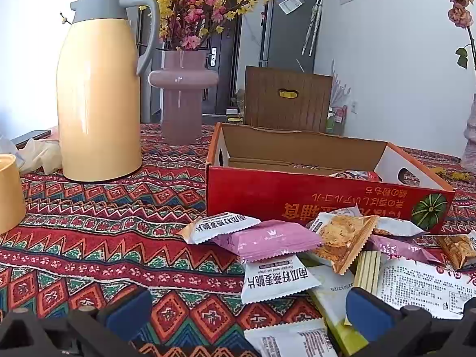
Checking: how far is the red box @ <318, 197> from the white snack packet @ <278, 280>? Close to 13.2 cm.
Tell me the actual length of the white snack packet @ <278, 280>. I'd say 5.4 cm.
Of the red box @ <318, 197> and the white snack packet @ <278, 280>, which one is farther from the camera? The farther one is the red box.
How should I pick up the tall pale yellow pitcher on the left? By its grey handle, keeping it upright.
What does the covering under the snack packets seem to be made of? It seems to be made of woven fabric.
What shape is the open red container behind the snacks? It is a rectangular box with an open top.
